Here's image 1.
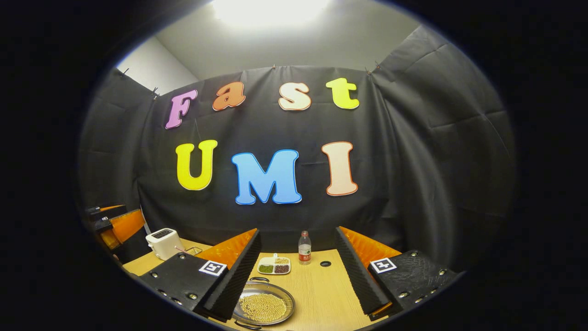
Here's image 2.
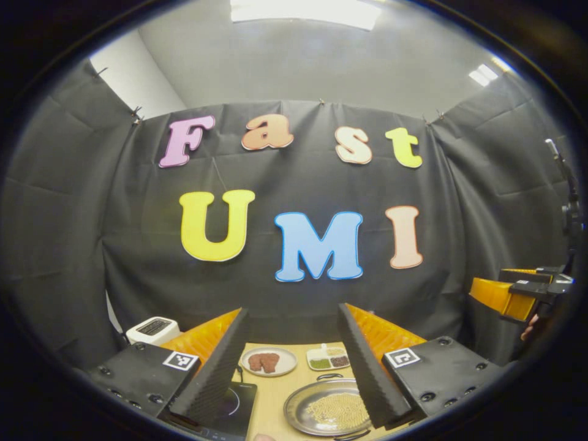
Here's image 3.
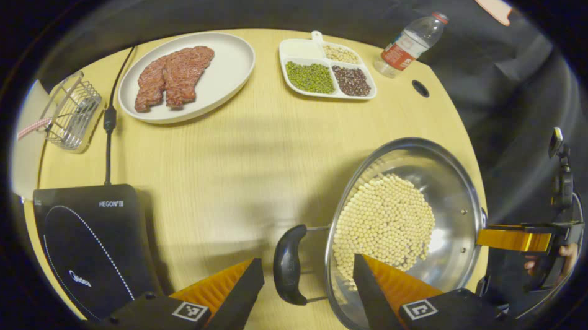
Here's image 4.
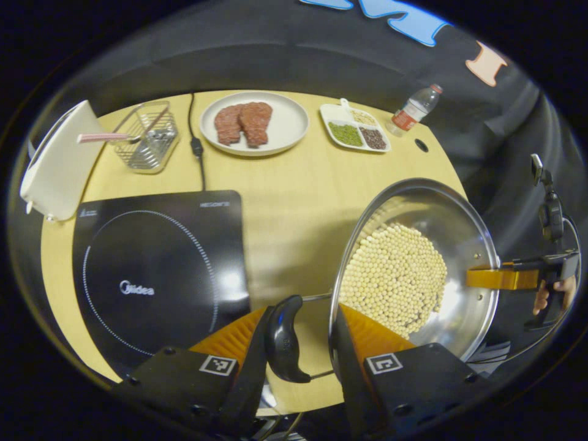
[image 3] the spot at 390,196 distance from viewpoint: 0.250 metres
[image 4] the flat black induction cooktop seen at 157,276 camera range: 0.185 metres
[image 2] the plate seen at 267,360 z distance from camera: 0.549 metres
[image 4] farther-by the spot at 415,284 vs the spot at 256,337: 0.109 metres
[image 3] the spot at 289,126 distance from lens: 0.249 metres
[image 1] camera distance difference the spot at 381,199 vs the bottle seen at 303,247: 0.108 metres
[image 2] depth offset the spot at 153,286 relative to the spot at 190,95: -0.922 metres
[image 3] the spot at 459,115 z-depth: 0.403 metres
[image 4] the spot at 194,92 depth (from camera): 0.347 metres
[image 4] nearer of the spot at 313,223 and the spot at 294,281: The spot at 294,281
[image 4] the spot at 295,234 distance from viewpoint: 0.277 metres
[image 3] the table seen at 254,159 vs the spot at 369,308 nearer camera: The spot at 369,308
